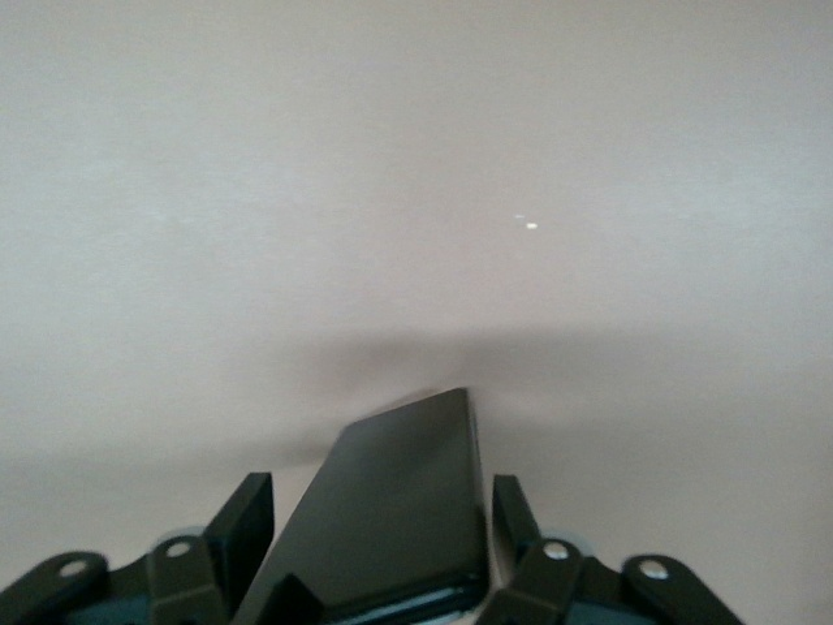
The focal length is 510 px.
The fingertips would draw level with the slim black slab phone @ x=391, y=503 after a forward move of 18 mm.
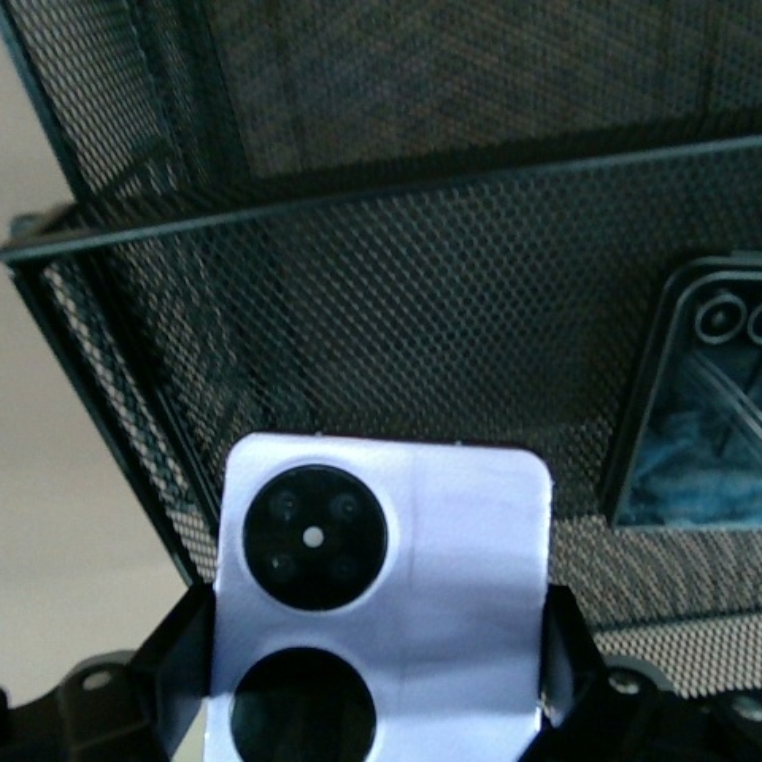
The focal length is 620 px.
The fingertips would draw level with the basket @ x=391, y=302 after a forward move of 136 mm.
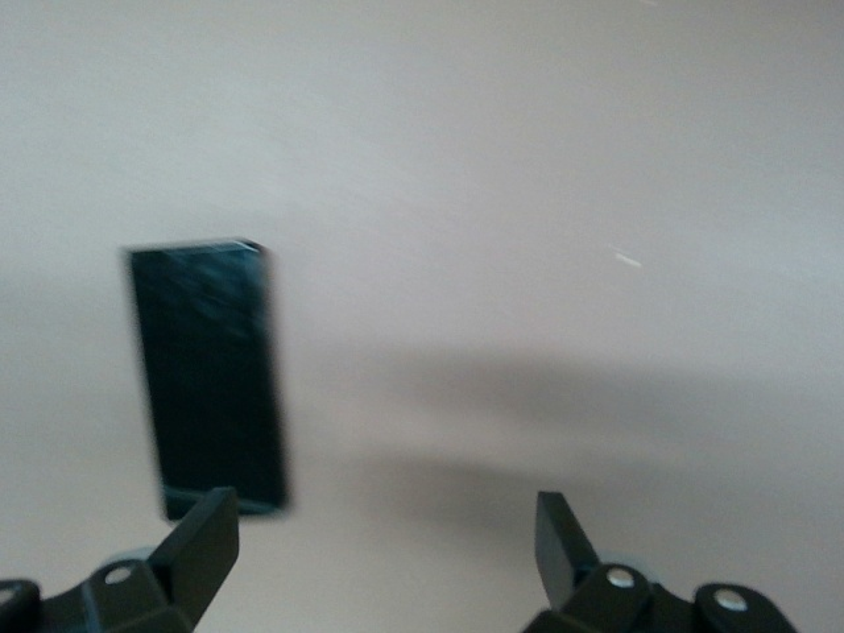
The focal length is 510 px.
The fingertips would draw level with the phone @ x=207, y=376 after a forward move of 124 mm.
